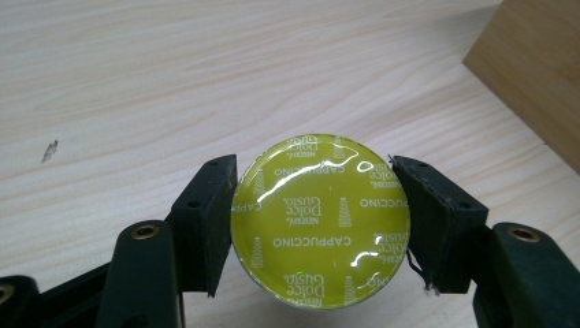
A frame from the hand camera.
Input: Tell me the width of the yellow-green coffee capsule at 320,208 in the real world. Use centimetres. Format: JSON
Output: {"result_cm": 4.6}
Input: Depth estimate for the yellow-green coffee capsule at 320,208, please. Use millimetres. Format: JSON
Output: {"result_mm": 78}
